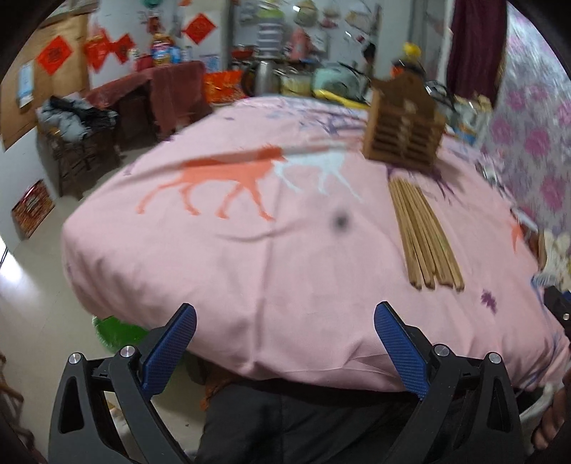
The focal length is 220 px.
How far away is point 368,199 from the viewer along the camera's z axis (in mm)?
284

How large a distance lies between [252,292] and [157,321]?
107 mm

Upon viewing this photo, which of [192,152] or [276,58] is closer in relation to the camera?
[192,152]

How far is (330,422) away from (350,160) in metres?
0.385

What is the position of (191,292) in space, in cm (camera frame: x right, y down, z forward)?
(-8.0, 4.1, 16.9)

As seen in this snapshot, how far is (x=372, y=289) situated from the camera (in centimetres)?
18.3

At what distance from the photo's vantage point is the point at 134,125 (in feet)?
5.562

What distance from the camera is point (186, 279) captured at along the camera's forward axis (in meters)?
0.176

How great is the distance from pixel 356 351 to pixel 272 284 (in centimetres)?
8.7

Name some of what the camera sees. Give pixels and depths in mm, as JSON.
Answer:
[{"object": "worktop", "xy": [249, 271], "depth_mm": 187}]

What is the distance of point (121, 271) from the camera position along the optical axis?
17.6 cm

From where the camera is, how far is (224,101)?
5.725ft

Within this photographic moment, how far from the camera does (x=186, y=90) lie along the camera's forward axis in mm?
1469

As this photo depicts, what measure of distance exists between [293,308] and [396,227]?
170 mm

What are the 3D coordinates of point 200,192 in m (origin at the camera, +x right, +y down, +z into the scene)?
(-0.113, -0.065, 0.266)

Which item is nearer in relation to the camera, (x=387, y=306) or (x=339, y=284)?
(x=387, y=306)

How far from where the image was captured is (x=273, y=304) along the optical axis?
0.548 feet

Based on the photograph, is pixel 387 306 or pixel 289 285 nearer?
pixel 387 306
